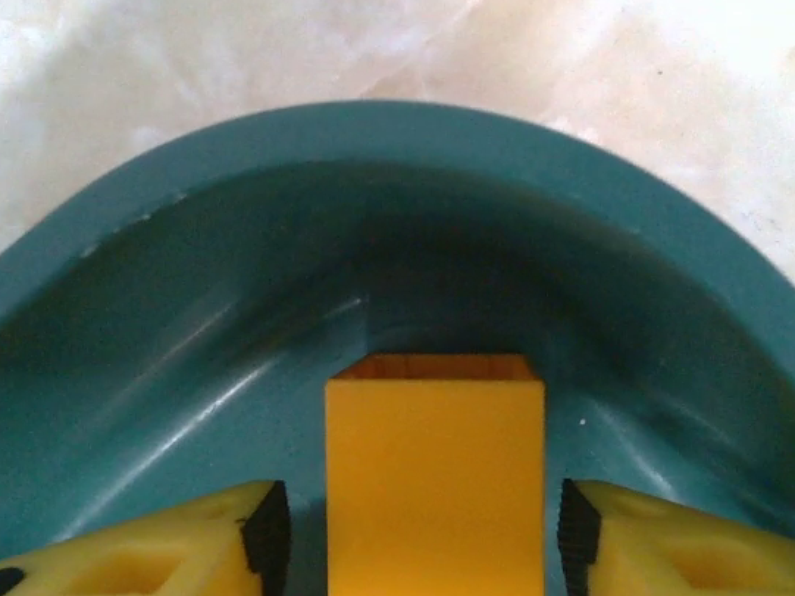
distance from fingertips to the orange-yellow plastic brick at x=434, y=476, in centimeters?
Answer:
Approx. 1.3 cm.
